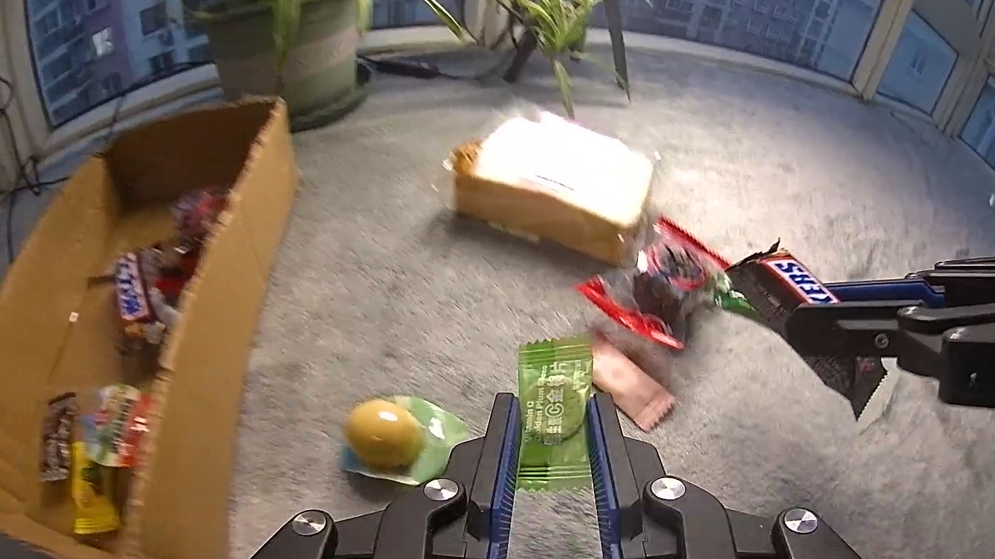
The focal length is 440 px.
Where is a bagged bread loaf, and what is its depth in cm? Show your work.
Location: (555, 191)
Edge pixels: (459, 145), (648, 218)
Span in the image = √((648 - 459)² + (218 - 145)²) = 203 px
True span ≈ 11.5 cm
Distance = focal length · true span / span in the image = 440 · 11.5 / 203 = 24.9 cm
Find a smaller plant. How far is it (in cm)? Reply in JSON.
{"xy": [555, 28], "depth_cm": 32.7}
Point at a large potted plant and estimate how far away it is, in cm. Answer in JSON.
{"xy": [299, 42], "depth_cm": 24.5}
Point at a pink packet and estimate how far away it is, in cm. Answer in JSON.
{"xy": [629, 390], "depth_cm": 18.9}
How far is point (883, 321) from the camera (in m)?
0.11
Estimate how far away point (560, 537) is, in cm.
14.4
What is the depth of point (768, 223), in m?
0.31
